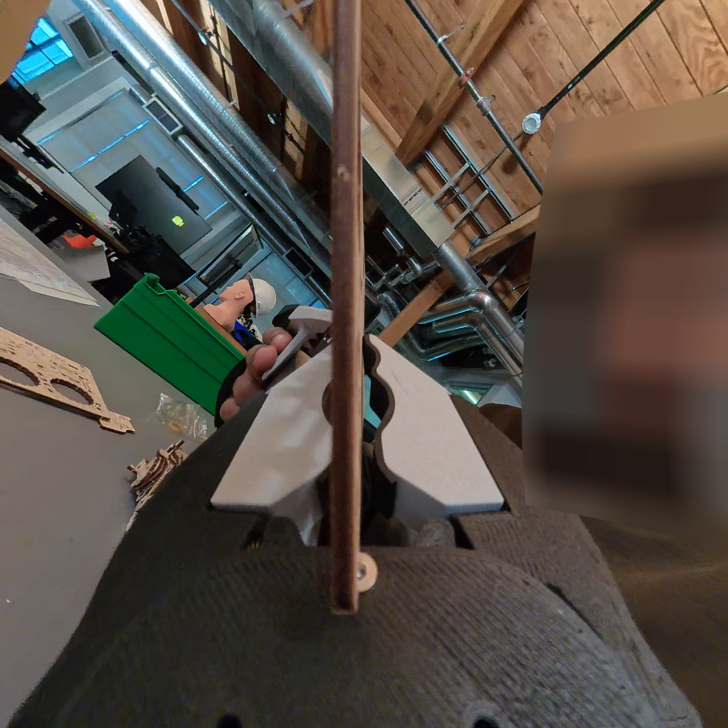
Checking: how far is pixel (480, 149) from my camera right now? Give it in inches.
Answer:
107.0 inches.
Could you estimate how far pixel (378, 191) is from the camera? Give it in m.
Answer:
2.730 metres.
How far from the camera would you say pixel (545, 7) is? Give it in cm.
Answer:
179.9 centimetres.
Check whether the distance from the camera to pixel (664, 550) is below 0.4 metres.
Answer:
Yes.
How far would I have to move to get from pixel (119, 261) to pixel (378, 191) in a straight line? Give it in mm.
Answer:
2409 millimetres.
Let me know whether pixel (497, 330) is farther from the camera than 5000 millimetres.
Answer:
No.
